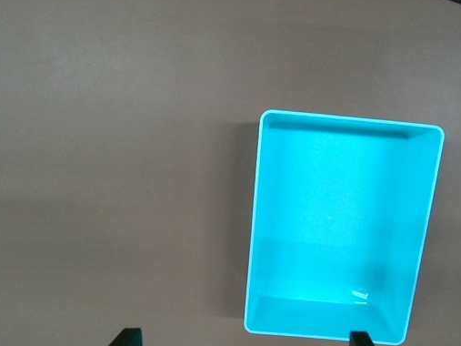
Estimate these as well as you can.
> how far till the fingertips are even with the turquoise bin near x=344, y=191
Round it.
approximately 39 cm
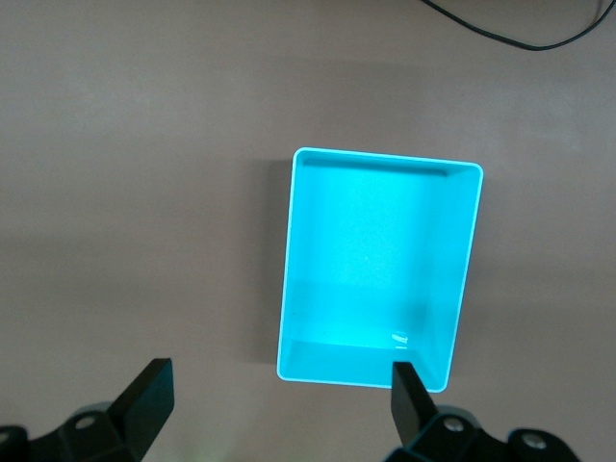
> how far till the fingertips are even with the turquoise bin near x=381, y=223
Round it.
approximately 39 cm
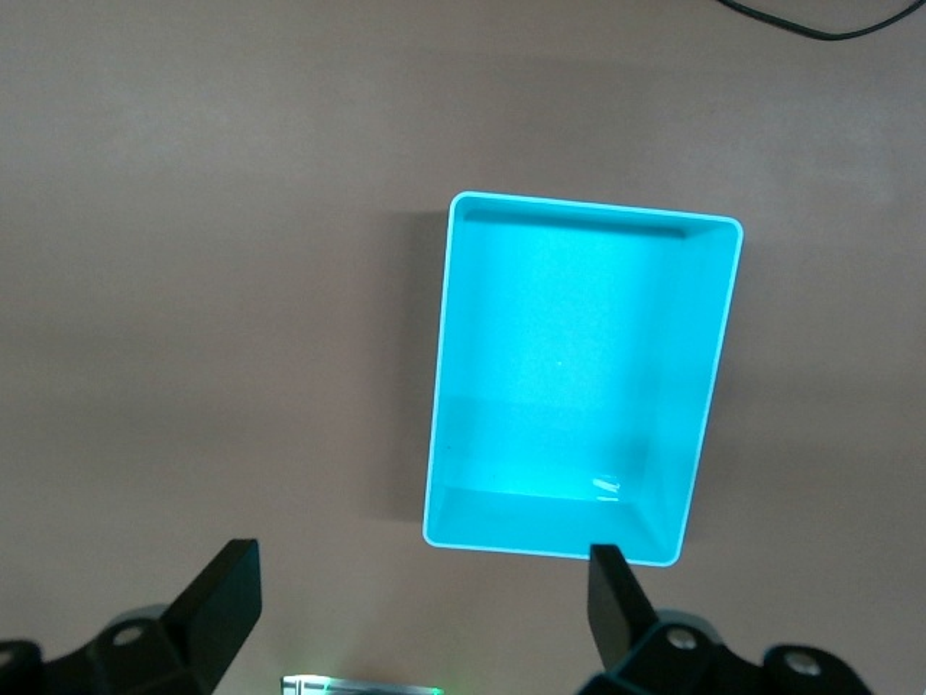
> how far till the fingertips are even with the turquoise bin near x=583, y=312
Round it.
approximately 38 cm
